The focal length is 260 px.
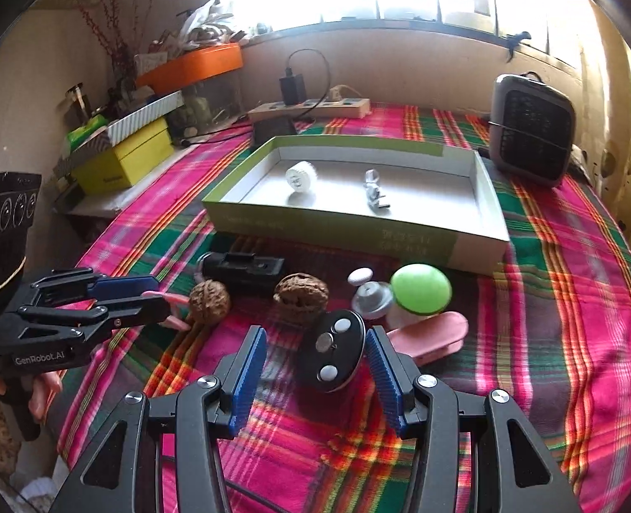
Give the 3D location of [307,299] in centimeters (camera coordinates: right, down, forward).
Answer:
(-0.4, 2.4, 14.1)

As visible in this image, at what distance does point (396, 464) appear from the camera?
0.088 meters

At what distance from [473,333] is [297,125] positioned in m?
0.436

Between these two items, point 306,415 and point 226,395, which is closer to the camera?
point 226,395

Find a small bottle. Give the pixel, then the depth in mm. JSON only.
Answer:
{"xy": [368, 294], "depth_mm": 141}

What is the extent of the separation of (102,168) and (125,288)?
1.377ft

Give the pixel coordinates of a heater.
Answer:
(531, 127)

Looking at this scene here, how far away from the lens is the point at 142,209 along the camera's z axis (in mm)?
307

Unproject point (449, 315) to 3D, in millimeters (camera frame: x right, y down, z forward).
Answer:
(69, 30, 117)

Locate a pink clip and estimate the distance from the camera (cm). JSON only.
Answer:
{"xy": [429, 334], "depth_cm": 11.3}

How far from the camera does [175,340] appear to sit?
15.4 centimetres

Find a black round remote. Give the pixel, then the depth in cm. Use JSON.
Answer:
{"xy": [331, 351], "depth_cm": 11.9}

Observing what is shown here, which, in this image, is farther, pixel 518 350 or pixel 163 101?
pixel 163 101

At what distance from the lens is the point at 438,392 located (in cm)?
6.7

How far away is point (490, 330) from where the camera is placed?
0.421 ft

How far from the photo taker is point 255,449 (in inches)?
4.02

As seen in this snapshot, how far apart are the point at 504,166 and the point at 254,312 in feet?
1.075

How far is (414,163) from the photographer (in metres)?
0.257

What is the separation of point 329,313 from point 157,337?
5.14 inches

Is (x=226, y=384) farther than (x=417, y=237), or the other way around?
(x=417, y=237)

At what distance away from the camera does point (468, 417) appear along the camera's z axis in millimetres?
58
